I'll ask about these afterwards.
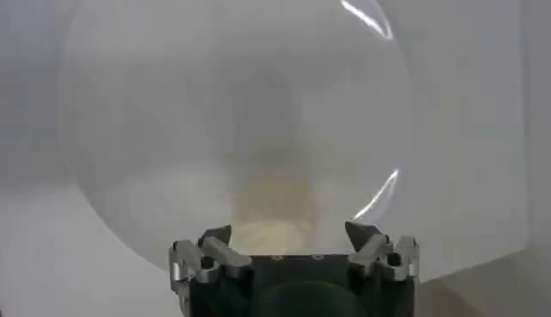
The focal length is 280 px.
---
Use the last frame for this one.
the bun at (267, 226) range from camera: 0.273 m
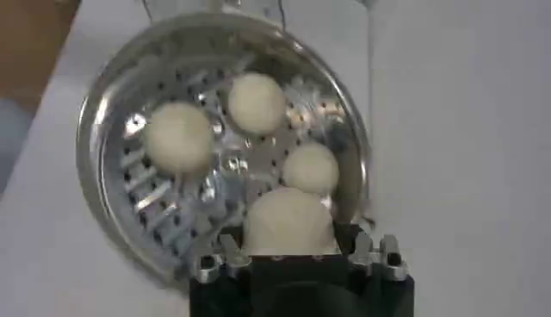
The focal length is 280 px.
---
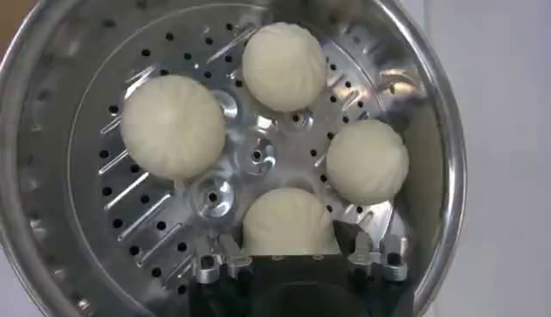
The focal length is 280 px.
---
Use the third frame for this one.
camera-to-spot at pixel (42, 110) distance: 0.170 m
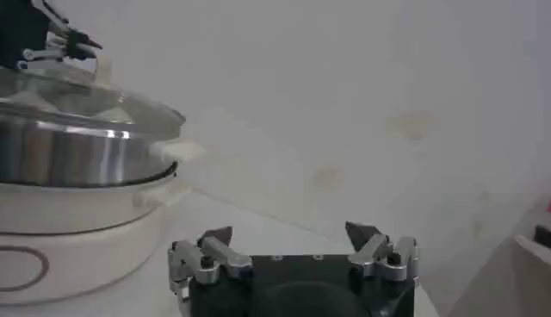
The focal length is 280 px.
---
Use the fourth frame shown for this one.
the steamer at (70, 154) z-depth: 0.273 m
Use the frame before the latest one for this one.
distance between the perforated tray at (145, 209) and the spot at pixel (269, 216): 0.093 m
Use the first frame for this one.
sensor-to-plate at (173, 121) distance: 0.245 m
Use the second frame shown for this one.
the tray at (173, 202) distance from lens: 0.300 m
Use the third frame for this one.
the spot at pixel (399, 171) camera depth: 0.225 m
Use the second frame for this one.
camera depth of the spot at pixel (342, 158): 0.344 m
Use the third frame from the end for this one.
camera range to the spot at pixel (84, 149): 0.225 m
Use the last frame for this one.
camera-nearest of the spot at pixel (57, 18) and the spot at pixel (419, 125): the spot at pixel (57, 18)
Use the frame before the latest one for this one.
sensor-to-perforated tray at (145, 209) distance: 0.209 m
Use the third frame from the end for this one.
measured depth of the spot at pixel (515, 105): 0.366 m
